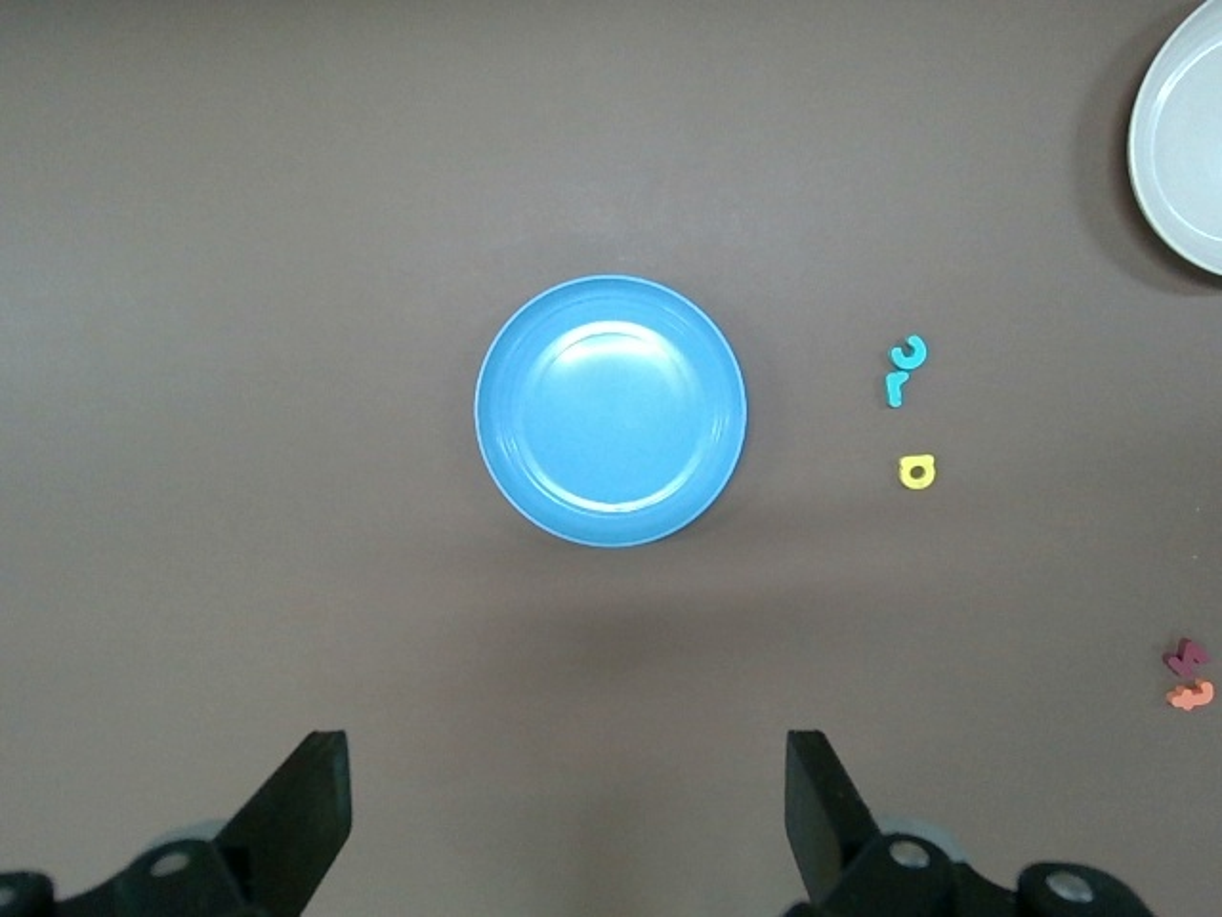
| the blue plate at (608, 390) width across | 19.7 centimetres |
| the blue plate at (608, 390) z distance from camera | 55.2 centimetres |
